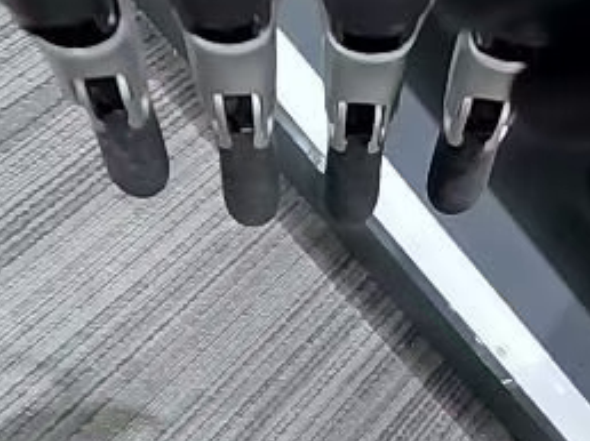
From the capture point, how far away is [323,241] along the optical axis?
627mm

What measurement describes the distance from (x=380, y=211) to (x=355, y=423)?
0.196 metres

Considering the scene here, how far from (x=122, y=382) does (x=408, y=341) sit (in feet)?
0.813

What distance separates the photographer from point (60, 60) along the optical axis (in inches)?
5.26

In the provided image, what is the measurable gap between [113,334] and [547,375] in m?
0.329

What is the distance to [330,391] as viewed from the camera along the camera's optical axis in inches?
23.24

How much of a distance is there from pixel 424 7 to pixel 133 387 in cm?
46.7

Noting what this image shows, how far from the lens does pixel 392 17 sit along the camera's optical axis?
0.133 meters

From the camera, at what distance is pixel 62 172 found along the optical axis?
0.573 m

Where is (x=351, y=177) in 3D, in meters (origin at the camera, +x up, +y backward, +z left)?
(0.010, -0.184, -0.014)

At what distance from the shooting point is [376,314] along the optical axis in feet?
2.046

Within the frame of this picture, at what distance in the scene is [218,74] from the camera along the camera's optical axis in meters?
0.154

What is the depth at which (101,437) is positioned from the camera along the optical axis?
528mm

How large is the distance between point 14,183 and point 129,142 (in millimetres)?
435

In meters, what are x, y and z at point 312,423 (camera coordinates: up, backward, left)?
(-0.170, -0.579, -0.014)

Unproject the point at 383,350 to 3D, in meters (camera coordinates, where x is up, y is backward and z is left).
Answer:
(-0.114, -0.616, -0.078)

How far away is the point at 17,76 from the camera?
58.1 cm

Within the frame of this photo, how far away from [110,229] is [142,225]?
0.98 inches
